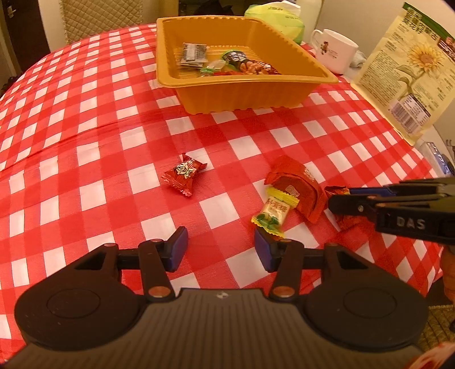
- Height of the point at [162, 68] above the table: 6.3 cm
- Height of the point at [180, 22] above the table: 5.3 cm
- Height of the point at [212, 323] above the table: 11.2 cm
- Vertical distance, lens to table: 17.2 cm
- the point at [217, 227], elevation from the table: 0.0 cm
